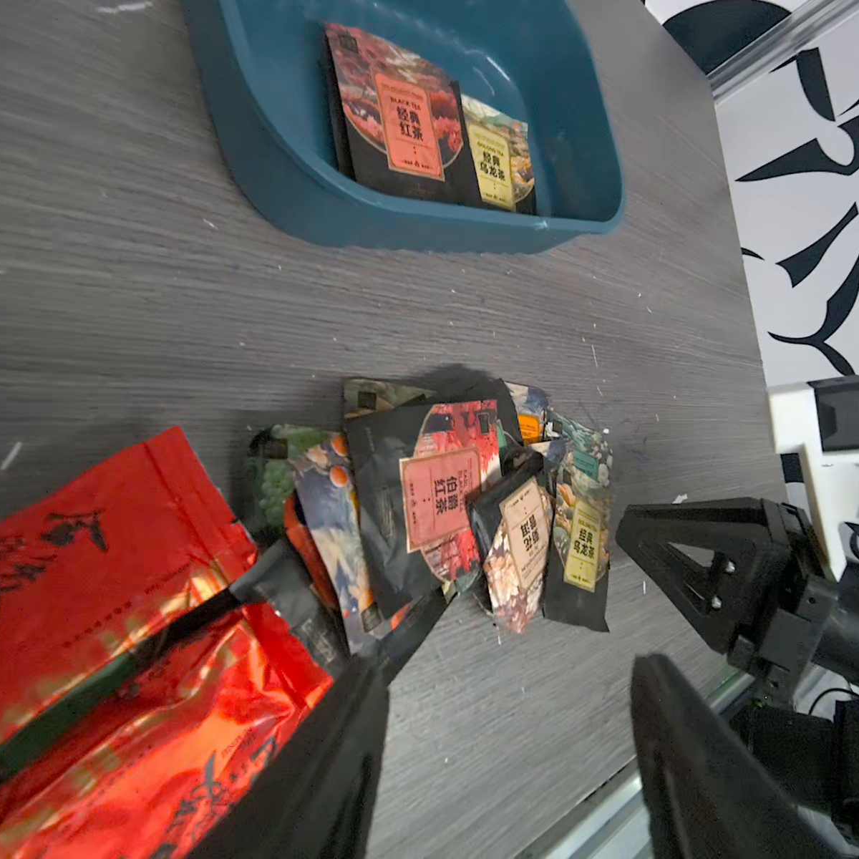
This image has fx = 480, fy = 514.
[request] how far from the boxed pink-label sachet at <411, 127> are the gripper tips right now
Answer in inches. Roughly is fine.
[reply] 10 inches
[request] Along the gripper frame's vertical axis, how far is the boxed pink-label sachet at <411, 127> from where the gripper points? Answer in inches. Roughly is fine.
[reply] up by 4 inches
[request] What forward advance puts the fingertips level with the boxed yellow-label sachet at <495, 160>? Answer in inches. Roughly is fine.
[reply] 12 inches
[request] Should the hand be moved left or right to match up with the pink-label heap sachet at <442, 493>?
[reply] left
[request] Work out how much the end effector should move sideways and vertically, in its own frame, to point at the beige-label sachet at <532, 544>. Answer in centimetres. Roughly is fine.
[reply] right by 2 centimetres, down by 9 centimetres
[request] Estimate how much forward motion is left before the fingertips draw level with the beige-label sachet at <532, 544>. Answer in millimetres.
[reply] 146 millimetres
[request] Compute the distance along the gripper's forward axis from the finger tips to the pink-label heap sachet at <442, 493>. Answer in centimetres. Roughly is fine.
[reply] 12 centimetres
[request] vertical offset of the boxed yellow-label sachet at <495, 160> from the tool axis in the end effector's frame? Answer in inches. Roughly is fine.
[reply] up by 3 inches
